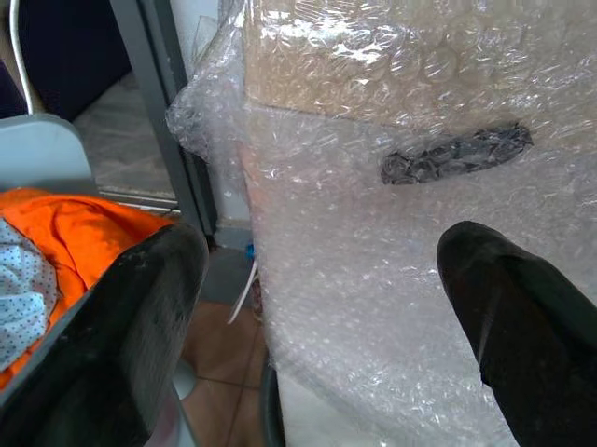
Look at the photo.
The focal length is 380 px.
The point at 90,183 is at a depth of 435 mm.
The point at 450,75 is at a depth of 133 mm.
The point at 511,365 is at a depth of 71 mm.
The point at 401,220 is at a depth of 185 mm.
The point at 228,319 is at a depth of 933 mm.
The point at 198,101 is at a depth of 187 mm.
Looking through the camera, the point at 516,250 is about 79 mm away.
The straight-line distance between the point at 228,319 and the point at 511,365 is 916 mm.
